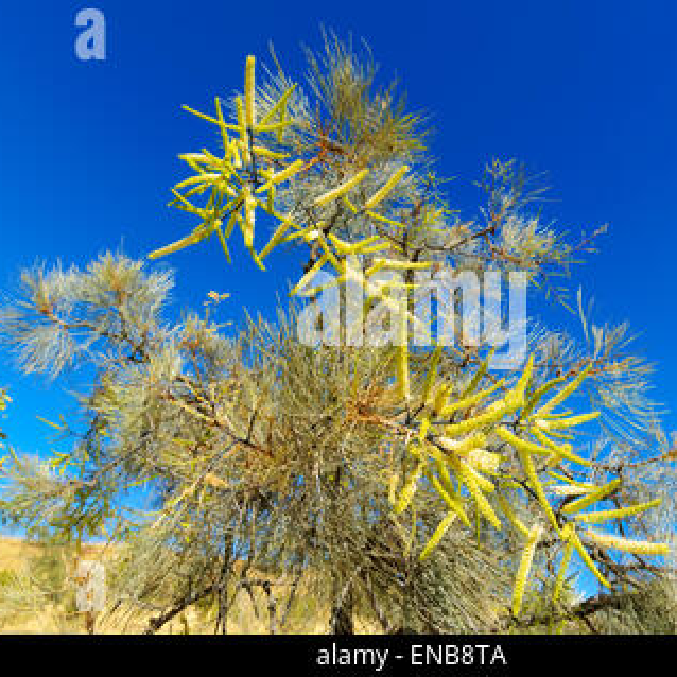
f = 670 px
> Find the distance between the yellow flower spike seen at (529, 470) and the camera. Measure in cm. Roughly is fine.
approx. 83 cm
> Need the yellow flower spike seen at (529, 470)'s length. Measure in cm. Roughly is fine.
approx. 14 cm
